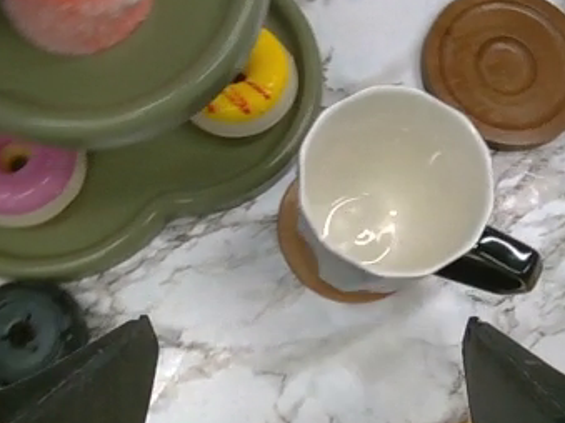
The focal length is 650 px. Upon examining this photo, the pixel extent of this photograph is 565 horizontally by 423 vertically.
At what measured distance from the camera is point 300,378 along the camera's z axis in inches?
14.30

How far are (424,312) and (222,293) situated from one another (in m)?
0.117

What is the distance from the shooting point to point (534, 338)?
0.372m

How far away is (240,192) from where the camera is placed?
1.251ft

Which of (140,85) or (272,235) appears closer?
(140,85)

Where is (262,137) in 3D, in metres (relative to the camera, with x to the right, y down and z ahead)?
(-0.011, -0.043, 0.390)

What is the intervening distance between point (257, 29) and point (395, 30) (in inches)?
7.22

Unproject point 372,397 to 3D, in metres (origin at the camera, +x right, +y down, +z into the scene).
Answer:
(0.051, 0.105, 0.361)

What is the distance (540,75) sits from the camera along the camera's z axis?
40.9cm

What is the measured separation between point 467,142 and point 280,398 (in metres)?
0.177

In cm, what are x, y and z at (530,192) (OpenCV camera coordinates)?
(15.5, -1.2, 39.7)

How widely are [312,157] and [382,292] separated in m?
0.120

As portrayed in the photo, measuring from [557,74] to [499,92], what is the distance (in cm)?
4.1

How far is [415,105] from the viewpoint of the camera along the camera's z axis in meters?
0.280

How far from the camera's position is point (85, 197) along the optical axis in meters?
0.381

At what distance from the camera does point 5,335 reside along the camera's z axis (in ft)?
1.110

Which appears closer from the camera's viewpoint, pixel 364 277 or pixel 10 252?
pixel 364 277

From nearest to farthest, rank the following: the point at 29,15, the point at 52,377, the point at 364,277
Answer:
the point at 52,377
the point at 29,15
the point at 364,277

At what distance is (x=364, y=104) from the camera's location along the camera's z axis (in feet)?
0.917

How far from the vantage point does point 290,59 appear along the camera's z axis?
39.1cm

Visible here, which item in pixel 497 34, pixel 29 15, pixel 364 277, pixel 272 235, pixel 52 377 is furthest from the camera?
pixel 497 34

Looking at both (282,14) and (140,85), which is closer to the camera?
(140,85)

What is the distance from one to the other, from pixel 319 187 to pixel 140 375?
147 millimetres
